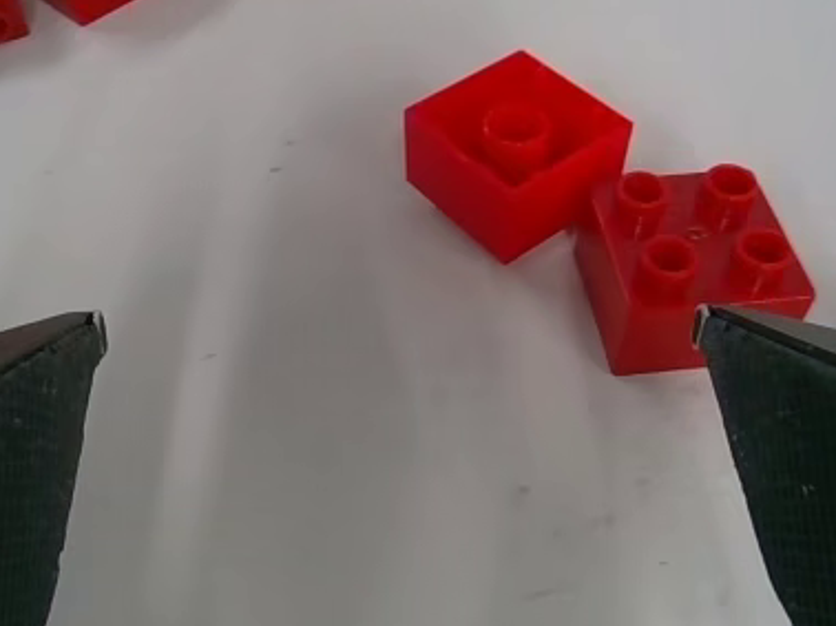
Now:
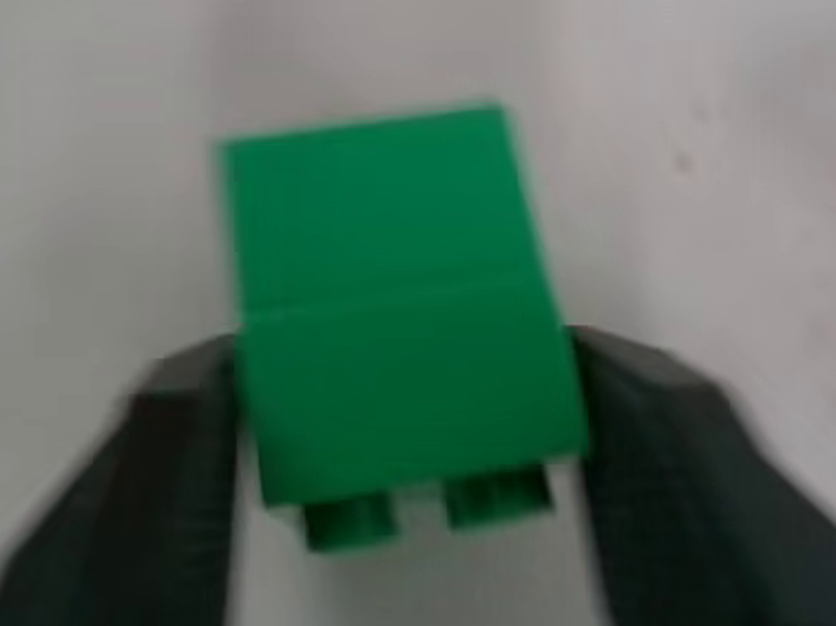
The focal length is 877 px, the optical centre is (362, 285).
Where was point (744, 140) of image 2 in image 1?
[314, 154]
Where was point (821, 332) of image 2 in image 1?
[358, 245]
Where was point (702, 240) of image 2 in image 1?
[282, 206]
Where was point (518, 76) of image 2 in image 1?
[172, 139]
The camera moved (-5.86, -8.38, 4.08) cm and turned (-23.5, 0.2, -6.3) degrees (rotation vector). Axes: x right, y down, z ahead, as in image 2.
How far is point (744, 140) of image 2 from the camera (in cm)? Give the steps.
Same point in image 1: (314, 154)
Lens distortion: small
Without the rotation = (314, 154) rotated by (23.5, -0.2, 6.3) degrees = (342, -268)
Parallax in y = -268 - 140 = -408 px
Pixels from centre = -268 - 285 = -553 px
Depth = (focal length × move down - pixels from centre × move ahead) / parallax = (877 × (-8.38) - (-553) × 4.08) / (-408) = (-7349.26 - (-2256.24)) / (-408) = -5093.02 / (-408) = 12.5 cm
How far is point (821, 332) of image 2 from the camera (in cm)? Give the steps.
Same point in image 1: (358, 245)
Lens distortion: small
Without the rotation = (358, 245) rotated by (23.5, -0.2, 6.3) degrees = (381, -144)
Parallax in y = -144 - 332 = -476 px
Pixels from centre = -144 - 285 = -429 px
Depth = (focal length × move down - pixels from centre × move ahead) / parallax = (877 × (-8.38) - (-429) × 4.08) / (-476) = (-7349.26 - (-1750.32)) / (-476) = -5598.94 / (-476) = 11.8 cm
